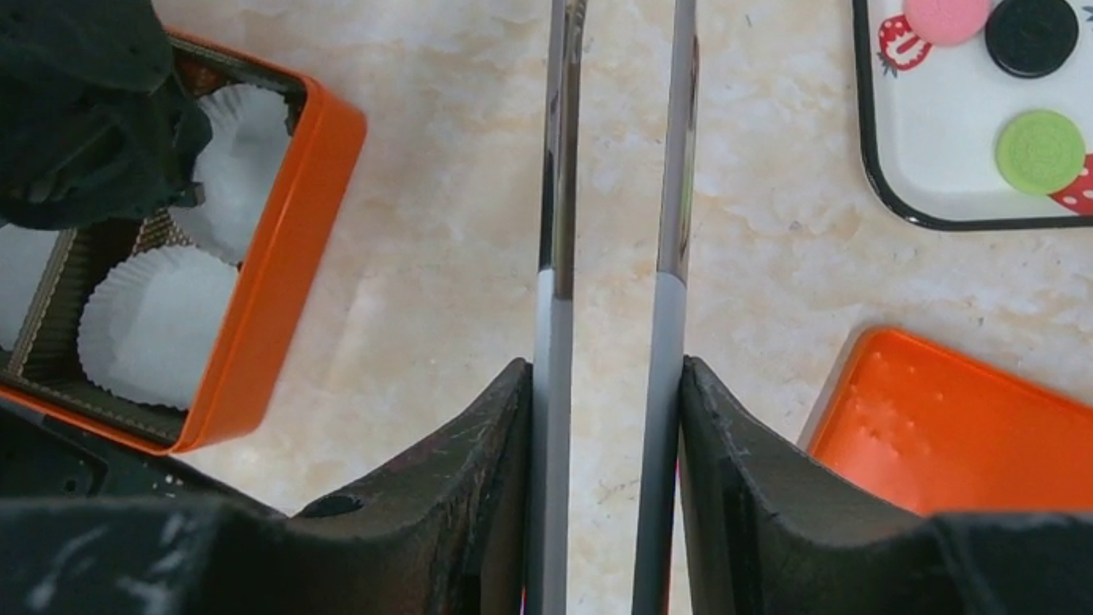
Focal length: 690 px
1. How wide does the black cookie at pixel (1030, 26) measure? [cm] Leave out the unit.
4.7
